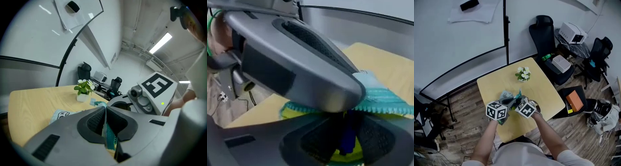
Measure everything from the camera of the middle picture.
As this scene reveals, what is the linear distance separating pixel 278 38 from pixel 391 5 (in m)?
0.54

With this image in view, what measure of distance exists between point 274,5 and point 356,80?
0.13 m

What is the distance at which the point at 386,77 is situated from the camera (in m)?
0.24

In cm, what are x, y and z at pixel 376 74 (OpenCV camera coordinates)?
(19.1, -1.9, 25.9)

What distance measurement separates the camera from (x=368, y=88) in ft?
0.23

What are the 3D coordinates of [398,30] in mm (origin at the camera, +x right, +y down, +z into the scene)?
(633, -371, 489)

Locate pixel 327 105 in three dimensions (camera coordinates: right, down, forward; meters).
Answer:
(0.011, 0.016, 0.076)

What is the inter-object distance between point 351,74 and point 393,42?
0.85 metres

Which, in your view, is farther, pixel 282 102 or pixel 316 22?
pixel 316 22

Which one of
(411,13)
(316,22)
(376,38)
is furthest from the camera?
(316,22)

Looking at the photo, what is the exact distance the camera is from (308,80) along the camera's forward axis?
0.07 m

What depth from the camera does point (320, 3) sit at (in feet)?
2.11

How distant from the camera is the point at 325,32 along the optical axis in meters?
1.21

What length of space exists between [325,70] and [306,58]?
1.5 cm

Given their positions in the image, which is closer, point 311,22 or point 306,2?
point 306,2

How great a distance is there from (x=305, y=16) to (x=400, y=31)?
129.3cm

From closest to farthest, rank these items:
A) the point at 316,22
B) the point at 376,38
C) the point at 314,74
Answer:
the point at 314,74
the point at 376,38
the point at 316,22

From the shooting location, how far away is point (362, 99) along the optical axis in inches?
2.85

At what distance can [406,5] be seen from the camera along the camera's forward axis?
0.712ft

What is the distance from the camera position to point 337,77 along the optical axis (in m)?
0.07

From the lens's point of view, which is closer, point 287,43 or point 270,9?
point 287,43

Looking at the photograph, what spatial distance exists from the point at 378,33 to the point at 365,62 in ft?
1.98

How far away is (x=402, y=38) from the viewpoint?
1.630 feet
